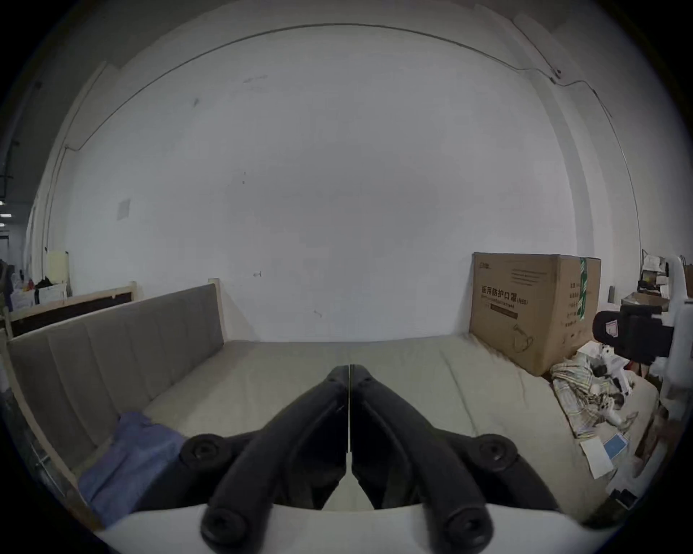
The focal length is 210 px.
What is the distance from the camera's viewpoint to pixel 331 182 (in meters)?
1.02

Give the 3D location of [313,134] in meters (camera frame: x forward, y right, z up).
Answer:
(0.985, -0.192, 0.828)

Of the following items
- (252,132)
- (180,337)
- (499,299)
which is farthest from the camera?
(252,132)

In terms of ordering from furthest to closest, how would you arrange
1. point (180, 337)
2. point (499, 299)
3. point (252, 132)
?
point (252, 132)
point (499, 299)
point (180, 337)

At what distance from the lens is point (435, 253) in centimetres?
106.6

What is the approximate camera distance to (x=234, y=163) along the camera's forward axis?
994 mm

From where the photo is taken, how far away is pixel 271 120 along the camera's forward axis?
96.8 cm

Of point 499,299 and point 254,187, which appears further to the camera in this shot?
point 254,187

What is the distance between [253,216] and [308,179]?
1.200 feet

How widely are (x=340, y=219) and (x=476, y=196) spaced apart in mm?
843

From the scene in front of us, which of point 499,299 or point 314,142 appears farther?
point 314,142

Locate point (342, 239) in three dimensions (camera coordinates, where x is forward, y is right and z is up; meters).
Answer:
(1.053, -0.021, 0.201)

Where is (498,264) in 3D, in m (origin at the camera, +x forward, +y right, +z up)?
(0.859, 0.770, 0.066)

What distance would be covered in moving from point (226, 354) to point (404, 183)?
1317mm

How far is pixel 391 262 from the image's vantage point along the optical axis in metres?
1.07

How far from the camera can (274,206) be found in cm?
102.8

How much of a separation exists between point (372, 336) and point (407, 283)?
352 mm

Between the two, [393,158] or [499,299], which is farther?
[393,158]

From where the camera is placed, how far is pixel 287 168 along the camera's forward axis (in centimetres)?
100.6

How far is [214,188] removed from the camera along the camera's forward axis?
1.01 metres

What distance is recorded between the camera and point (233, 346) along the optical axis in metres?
0.99

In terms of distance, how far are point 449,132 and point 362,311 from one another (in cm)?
124.1

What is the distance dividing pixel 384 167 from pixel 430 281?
0.68 m
